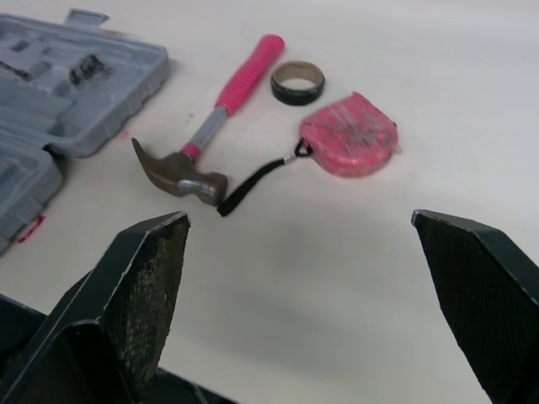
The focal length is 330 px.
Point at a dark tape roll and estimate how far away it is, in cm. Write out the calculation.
Location: (306, 71)
Endpoints: (271, 83), (323, 83)
Apparent size = 323 - 271 = 52 px
True size: about 4.1 cm
Depth = focal length * true size / apparent size = 330 * 4.1 / 52 = 26.0 cm
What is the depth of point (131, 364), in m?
0.062
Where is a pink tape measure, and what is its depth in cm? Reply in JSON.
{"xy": [349, 136], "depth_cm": 21.9}
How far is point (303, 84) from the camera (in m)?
0.278
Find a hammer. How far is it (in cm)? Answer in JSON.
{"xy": [173, 172], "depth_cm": 20.8}
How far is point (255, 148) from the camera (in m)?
0.236
